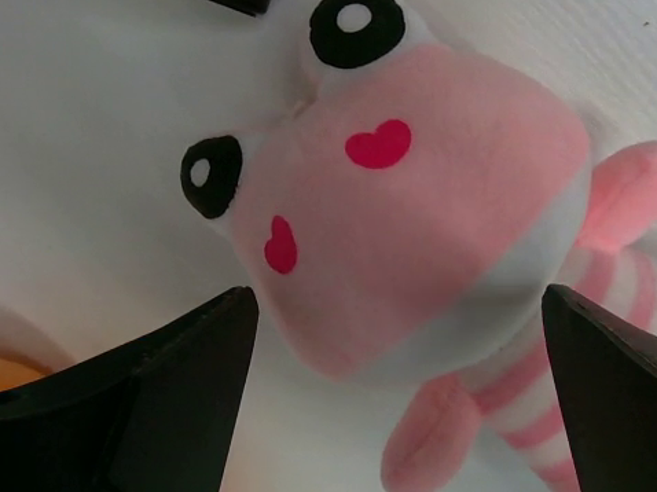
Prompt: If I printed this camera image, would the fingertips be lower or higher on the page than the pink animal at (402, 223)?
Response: lower

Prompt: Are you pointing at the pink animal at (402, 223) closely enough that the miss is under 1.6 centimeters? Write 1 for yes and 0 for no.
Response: 0

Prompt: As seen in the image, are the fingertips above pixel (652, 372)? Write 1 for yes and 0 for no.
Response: 1

